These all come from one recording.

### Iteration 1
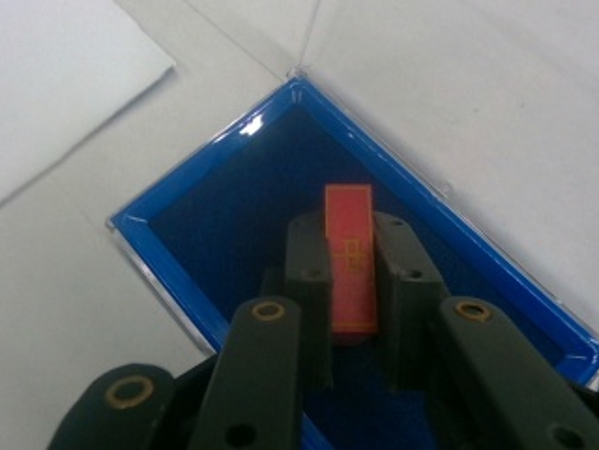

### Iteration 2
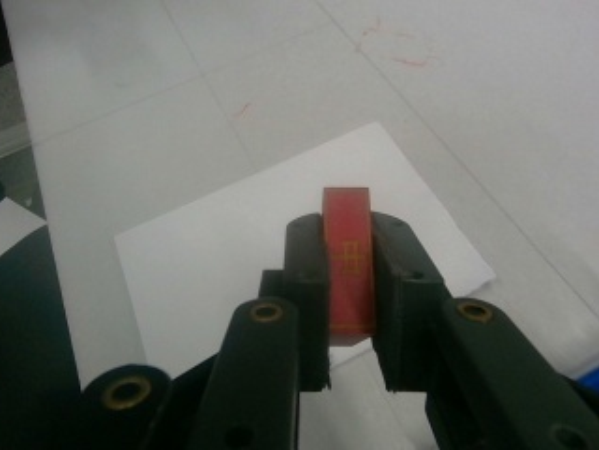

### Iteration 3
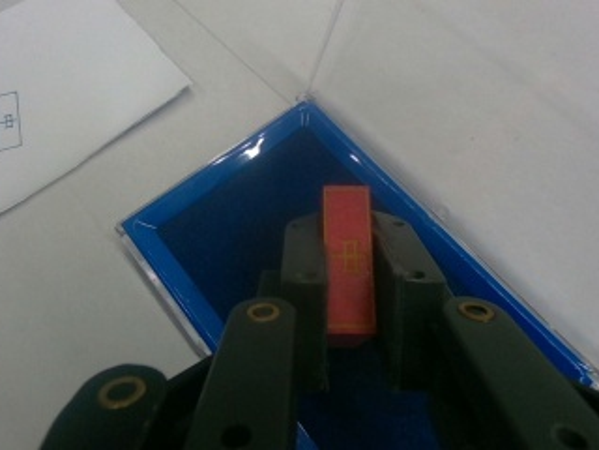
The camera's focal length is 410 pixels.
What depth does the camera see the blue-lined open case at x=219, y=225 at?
13.8 centimetres
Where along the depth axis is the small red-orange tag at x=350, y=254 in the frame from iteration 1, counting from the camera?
9.2 centimetres
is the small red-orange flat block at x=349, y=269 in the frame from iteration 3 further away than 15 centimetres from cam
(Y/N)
N
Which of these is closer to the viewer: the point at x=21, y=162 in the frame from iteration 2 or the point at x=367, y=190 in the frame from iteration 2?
the point at x=367, y=190 in the frame from iteration 2
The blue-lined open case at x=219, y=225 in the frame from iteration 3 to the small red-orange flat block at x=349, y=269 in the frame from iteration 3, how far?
6.1 centimetres
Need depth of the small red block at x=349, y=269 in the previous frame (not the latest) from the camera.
9.0 centimetres
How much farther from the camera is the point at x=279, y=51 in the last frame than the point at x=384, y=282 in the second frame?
10.7 centimetres
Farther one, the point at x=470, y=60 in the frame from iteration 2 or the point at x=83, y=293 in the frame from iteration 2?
the point at x=470, y=60 in the frame from iteration 2
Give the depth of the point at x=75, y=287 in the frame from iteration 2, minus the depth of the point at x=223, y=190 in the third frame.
4.7 centimetres
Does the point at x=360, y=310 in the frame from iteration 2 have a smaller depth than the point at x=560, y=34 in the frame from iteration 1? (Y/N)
Y
